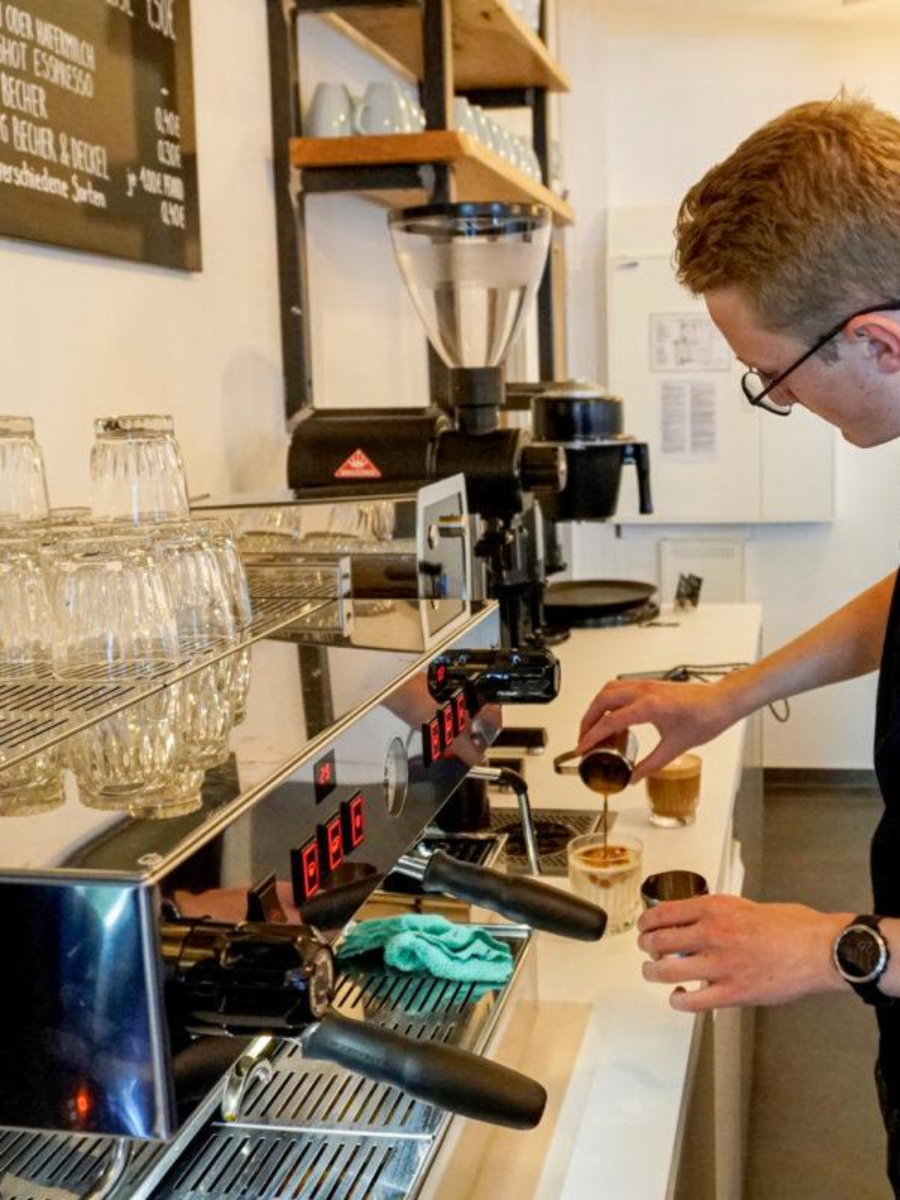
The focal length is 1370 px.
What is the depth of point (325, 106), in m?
2.215
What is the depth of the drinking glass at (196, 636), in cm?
113.1
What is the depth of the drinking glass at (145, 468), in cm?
135.4
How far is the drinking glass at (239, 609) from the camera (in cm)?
119.7
